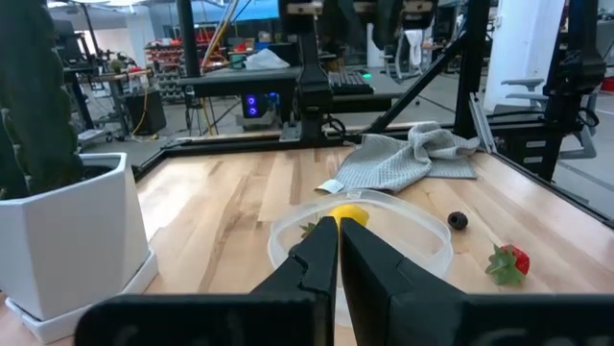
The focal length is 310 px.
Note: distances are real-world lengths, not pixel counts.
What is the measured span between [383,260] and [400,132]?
72.7 cm

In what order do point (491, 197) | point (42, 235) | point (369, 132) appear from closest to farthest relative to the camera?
point (42, 235) < point (491, 197) < point (369, 132)

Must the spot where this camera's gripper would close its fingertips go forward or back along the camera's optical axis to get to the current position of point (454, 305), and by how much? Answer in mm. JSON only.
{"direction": "back", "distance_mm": 73}

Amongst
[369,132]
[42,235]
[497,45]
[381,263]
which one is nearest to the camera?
[381,263]

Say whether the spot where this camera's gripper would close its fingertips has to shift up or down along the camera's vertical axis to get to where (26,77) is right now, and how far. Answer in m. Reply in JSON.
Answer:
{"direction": "up", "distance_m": 0.096}

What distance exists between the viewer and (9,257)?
26.3 centimetres

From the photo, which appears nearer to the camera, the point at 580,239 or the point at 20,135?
the point at 20,135

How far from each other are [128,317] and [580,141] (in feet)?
6.33

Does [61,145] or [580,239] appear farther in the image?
[580,239]

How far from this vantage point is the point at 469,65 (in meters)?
0.68

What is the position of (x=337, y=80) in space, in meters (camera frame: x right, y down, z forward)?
(0.099, -0.342, 1.128)

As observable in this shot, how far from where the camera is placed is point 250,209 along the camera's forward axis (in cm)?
50.2

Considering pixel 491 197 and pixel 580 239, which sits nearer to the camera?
pixel 580 239

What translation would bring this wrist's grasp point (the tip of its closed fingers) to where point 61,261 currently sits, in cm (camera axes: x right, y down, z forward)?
(-22.7, 5.7, 15.9)

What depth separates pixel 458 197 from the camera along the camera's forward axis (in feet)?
1.59

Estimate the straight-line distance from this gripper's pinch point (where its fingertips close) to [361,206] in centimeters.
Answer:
35.9

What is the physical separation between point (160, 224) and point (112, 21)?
508.5cm

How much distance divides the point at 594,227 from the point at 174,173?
71.3 cm

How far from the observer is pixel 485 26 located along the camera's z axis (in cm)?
65.6

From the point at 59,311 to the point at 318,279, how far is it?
1.084 feet

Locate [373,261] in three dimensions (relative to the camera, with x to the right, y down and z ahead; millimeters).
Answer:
(15, 20, 71)

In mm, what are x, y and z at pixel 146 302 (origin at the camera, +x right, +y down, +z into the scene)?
(-18, 14, 35)

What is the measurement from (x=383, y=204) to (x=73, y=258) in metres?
0.37

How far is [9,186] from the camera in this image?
0.921 ft

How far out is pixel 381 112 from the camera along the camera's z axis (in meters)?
1.06

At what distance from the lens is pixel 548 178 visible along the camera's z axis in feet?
2.46

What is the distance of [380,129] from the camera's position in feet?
2.59
